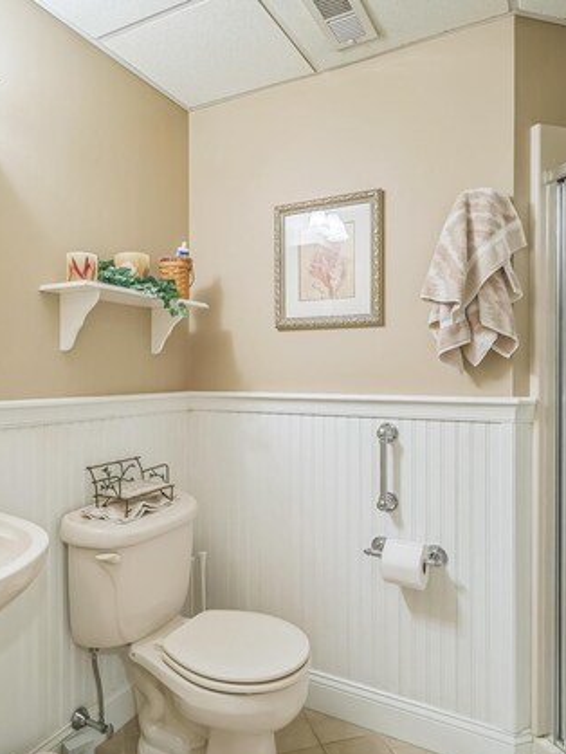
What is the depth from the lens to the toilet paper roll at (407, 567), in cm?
166.2
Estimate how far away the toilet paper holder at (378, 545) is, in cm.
168.4
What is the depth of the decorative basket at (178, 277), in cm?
187.9
